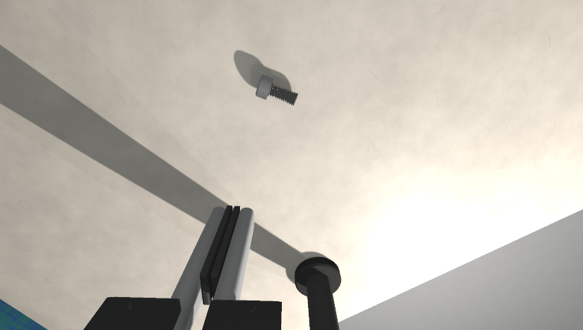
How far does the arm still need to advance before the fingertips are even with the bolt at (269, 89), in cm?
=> 29.2 cm
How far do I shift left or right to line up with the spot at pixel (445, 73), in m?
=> Right: 0.248 m
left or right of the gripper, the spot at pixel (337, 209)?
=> Right
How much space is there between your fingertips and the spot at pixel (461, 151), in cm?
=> 44.8 cm
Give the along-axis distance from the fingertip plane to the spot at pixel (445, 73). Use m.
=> 0.319 m
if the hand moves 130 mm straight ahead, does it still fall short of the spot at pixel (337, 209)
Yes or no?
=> Yes
